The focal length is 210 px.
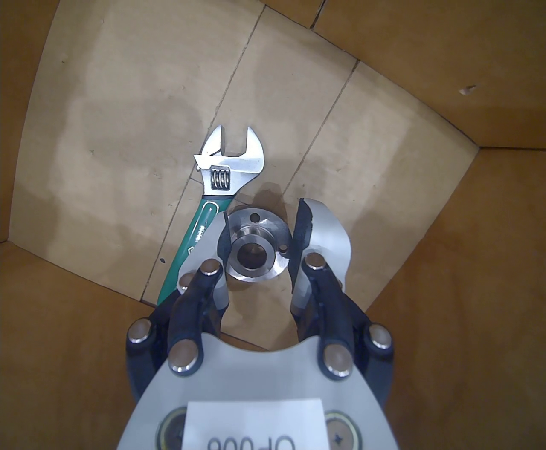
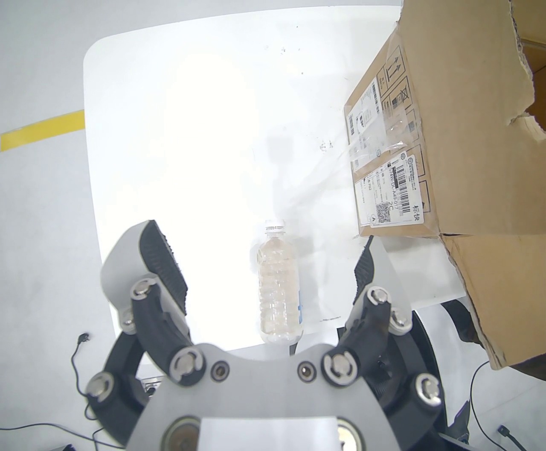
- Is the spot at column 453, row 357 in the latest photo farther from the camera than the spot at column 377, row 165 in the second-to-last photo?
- yes
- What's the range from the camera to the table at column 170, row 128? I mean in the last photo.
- approx. 34.3cm
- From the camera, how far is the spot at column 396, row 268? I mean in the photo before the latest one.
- approx. 16.1cm
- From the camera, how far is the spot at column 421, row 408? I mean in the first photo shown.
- approx. 10.0cm
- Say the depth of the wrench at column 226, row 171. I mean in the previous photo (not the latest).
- approx. 13.1cm
